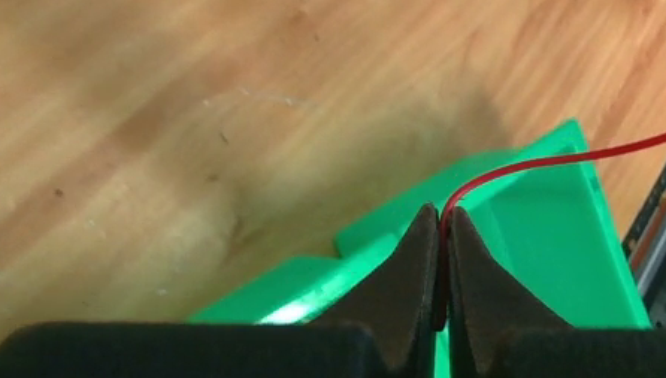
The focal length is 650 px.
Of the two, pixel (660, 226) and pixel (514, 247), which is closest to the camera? Pixel (514, 247).
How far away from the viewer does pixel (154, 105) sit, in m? Estimated at 0.288 metres.
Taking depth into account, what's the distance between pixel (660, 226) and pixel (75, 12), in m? Best guess: 0.416 metres.
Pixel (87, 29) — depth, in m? Its depth is about 0.276 metres.
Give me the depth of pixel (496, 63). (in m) I'd estimate 0.383 metres.
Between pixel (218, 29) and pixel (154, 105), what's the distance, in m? I'd say 0.046 metres.
